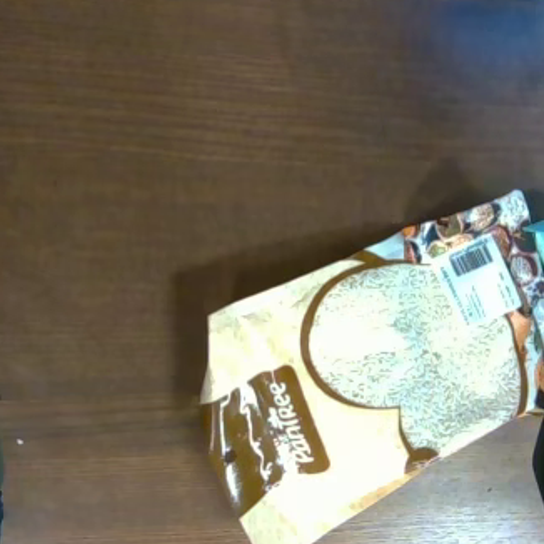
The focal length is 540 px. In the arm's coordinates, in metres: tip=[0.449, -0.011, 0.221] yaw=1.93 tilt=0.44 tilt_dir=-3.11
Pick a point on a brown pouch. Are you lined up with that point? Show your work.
Brown pouch: pixel (386, 364)
Spot straight below the gripper: (211, 291)
Error right in the image ≈ 0.104 m
Error up in the image ≈ -0.043 m
Image right, in the arm's axes = (cos(yaw), sin(yaw)) = (cos(1.93), sin(1.93)) = (-0.352, 0.936)
Image up, in the arm's axes = (-sin(yaw), cos(yaw)) = (-0.936, -0.352)
Move = error right · image right + error up · image up = 0.104 · (-0.352, 0.936) + (-0.043) · (-0.936, -0.352) = (0.004, 0.112) m
Goal = tip + move = (0.449, -0.011) + (0.004, 0.112) = (0.453, 0.101) m
Distance to move = √(0.004² + 0.112²) = 0.112 m
Lined up (within 0.02 m)? 0.112 ≥ 0.02, so no
